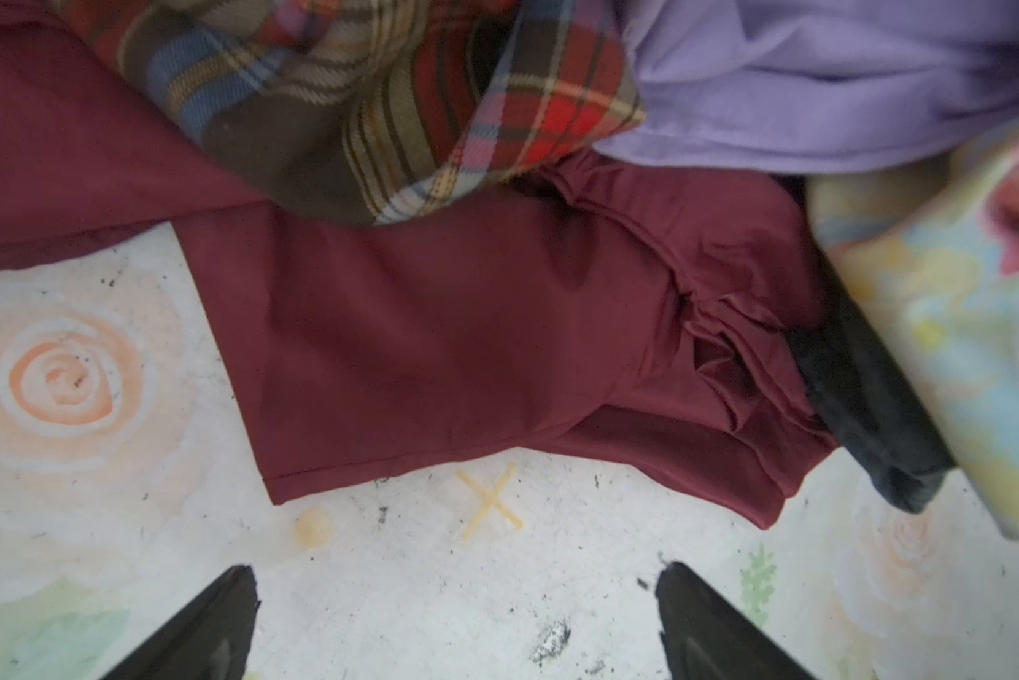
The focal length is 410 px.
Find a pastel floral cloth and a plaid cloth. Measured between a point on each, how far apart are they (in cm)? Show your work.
Pastel floral cloth: at (938, 234), depth ≈ 10.0 cm
Plaid cloth: at (369, 109), depth ≈ 10.8 cm
Difference in the image plane ≈ 14.3 cm
Depth difference = 10.8 - 10.0 = 0.8 cm
Total distance = √(difference in the image plane² + depth difference²) = √(14.3² + 0.8²) = 14.3 cm
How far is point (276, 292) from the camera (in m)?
0.126
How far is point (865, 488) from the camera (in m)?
0.214
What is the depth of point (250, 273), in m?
0.123
